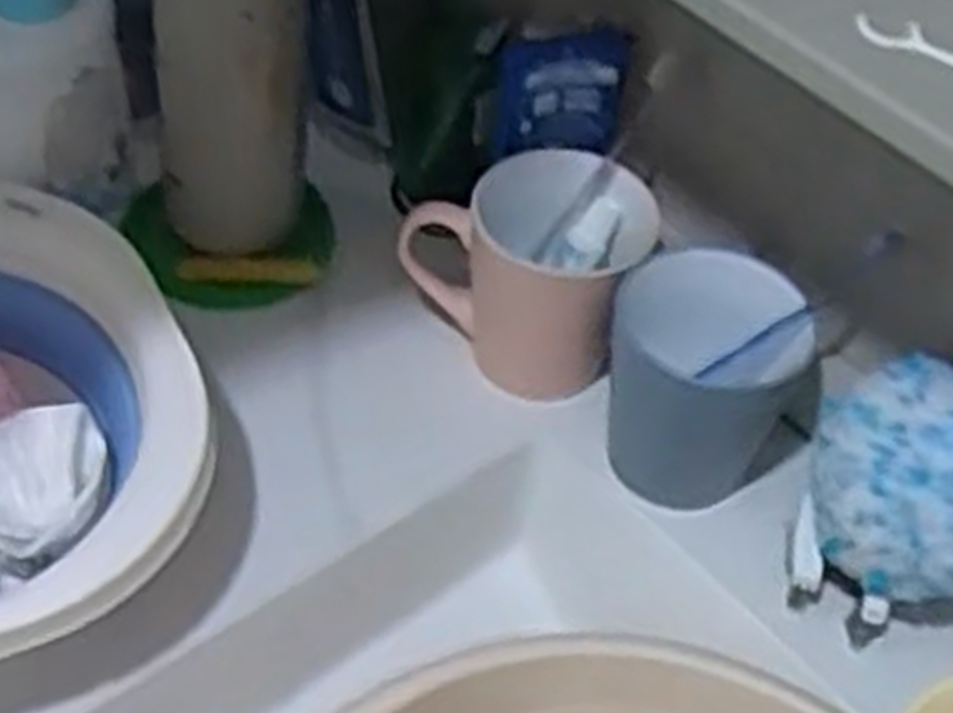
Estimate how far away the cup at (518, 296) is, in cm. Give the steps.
Edge pixels: (397, 244), (659, 244)
Real size: about 13.6 cm
Apparent size = 659 - 397 = 262 px
Focal length: about 1480 px
Distance from the camera = focal length * real size / apparent size = 1480 * 13.6 / 262 = 76.8 cm
